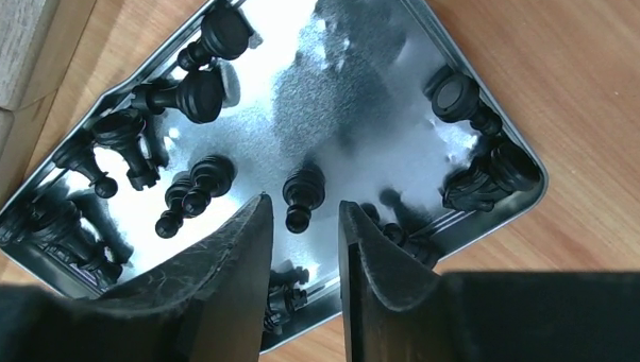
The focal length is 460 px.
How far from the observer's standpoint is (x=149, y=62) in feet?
0.46

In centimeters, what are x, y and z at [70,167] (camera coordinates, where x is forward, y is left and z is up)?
(16.3, 9.0, 0.5)

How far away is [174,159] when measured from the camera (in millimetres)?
173

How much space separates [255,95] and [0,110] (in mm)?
80

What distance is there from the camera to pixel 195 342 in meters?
0.06

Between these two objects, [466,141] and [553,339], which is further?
[466,141]

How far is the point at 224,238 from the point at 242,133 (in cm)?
6.5

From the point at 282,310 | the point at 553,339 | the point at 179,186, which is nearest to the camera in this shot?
the point at 553,339

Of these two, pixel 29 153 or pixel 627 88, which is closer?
pixel 627 88

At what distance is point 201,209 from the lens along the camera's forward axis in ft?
0.52

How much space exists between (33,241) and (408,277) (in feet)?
0.56

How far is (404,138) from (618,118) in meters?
0.07

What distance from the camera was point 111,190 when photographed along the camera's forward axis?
16.8cm

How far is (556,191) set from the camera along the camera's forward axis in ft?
0.54

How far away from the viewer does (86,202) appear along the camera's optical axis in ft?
0.62

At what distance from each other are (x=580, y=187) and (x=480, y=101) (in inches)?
2.13

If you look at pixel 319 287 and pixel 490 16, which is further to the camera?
pixel 319 287

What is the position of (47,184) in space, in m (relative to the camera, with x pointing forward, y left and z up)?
(0.186, 0.111, -0.001)

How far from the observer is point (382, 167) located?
0.17 meters

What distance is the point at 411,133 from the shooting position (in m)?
0.16

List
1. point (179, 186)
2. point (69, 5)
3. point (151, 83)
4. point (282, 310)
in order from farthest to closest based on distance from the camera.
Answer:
point (282, 310), point (179, 186), point (151, 83), point (69, 5)

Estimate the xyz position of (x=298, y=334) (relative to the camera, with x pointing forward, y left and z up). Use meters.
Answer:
(0.205, 0.010, -0.067)

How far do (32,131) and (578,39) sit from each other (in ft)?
0.62
